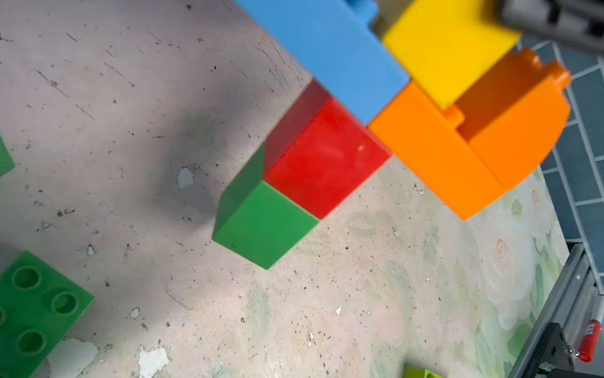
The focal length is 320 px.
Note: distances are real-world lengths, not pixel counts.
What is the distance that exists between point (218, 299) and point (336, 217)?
4.20 inches

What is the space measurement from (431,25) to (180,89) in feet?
0.519

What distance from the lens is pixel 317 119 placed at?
10.2cm

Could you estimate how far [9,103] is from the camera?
0.468 ft

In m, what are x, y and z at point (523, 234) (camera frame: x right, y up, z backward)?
(0.300, -0.059, -0.436)

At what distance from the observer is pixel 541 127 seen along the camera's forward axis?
8.2 centimetres

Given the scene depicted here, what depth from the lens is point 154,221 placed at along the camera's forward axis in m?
0.166

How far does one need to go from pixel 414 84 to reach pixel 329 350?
0.614 ft

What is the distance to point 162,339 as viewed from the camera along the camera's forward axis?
15.5 centimetres

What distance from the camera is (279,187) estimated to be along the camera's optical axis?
0.118 m

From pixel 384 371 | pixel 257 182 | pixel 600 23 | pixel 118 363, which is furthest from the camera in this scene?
pixel 384 371

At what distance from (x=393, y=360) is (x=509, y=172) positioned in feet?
0.674

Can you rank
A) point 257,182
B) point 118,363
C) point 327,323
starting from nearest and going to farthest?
point 257,182 < point 118,363 < point 327,323

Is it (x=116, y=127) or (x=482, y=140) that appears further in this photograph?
(x=116, y=127)

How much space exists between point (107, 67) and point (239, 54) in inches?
3.27

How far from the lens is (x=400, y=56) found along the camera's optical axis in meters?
0.075

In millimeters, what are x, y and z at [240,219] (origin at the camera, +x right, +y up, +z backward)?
(-26, -12, -129)

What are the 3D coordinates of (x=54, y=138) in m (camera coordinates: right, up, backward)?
(-0.119, 0.022, -0.149)

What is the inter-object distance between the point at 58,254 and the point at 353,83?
0.148 metres

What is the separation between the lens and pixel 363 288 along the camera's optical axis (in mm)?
244

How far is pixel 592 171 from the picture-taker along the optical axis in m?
0.528

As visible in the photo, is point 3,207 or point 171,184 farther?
point 171,184

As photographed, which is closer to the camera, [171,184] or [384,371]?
[171,184]
